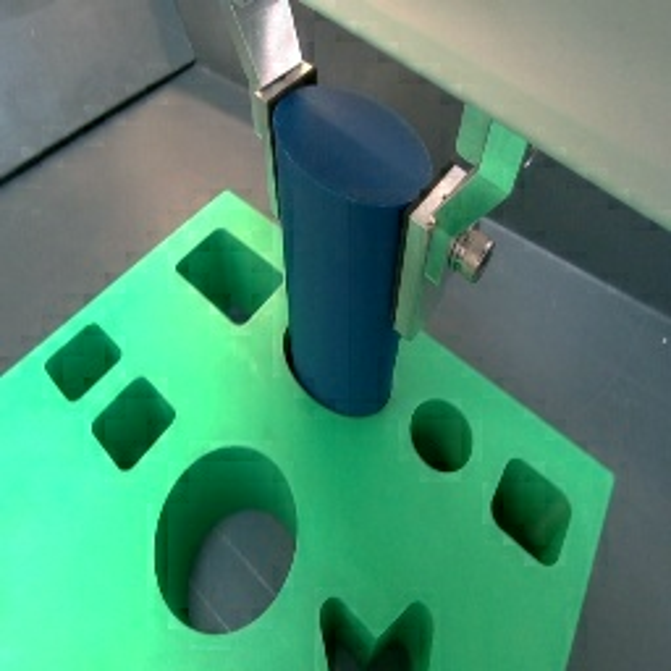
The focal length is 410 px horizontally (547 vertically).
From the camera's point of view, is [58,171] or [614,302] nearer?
[614,302]

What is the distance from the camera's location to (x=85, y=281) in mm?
282

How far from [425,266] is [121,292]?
6.41 inches

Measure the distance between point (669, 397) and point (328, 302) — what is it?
0.240 metres

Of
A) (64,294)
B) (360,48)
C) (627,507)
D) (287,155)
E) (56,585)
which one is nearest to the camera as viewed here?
(287,155)

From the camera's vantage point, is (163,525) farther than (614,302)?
No

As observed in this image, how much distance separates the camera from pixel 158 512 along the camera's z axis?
0.157 meters

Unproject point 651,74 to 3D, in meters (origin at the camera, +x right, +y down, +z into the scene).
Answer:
(0.048, -0.029, 0.060)

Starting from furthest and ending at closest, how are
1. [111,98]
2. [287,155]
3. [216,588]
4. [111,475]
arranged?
[111,98] → [216,588] → [111,475] → [287,155]

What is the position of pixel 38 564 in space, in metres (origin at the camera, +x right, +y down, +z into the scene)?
(-0.105, 0.062, 0.146)

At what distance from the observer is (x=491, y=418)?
18.1 centimetres

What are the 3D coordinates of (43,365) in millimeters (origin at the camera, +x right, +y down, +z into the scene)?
(-132, 11, 188)

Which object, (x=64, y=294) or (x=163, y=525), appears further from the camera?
(x=64, y=294)

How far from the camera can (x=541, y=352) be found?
0.865 feet

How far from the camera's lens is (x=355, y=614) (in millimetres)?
142

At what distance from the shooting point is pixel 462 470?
16.4cm

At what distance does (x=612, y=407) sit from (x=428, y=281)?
18.8 cm

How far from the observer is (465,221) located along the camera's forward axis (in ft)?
0.365

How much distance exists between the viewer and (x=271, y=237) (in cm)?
23.5

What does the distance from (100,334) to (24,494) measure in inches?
2.56

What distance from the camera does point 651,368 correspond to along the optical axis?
0.853 ft

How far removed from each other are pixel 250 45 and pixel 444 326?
0.187 metres

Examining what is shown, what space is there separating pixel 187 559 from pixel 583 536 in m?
0.168
